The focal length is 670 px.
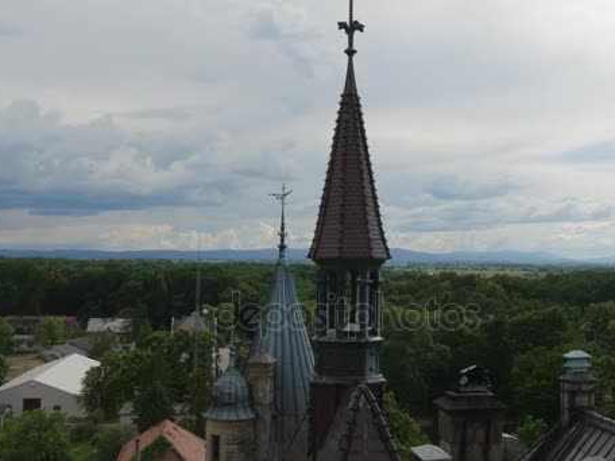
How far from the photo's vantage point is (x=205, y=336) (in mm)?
50341

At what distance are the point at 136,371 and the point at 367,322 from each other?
119 ft

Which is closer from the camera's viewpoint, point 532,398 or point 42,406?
point 532,398

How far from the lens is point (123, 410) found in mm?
50064

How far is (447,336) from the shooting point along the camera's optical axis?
2304 inches

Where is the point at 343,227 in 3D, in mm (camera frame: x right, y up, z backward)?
(734, 68, -13660)

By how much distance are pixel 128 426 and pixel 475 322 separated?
107 ft

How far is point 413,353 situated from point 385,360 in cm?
225

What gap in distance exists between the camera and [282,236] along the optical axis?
71.4 feet

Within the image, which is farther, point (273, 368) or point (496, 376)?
point (496, 376)

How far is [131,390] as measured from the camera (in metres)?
48.0

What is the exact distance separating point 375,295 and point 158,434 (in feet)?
72.5

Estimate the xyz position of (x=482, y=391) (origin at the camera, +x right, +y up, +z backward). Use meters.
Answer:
(2.91, -2.69, -11.00)

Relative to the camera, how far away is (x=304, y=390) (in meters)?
19.0

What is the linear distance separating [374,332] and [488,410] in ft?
11.4

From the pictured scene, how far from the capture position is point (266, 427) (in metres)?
16.7

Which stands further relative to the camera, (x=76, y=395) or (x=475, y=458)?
(x=76, y=395)

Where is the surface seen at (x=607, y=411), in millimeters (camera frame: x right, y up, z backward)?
(14960, -9054, -32584)

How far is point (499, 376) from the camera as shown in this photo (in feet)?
180

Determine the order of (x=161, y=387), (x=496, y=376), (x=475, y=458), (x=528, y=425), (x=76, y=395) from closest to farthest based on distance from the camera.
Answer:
1. (x=475, y=458)
2. (x=528, y=425)
3. (x=161, y=387)
4. (x=496, y=376)
5. (x=76, y=395)

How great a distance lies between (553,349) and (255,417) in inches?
1494

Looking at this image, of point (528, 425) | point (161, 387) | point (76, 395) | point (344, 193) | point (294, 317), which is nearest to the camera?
point (344, 193)

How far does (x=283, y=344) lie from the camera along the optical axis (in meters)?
19.8
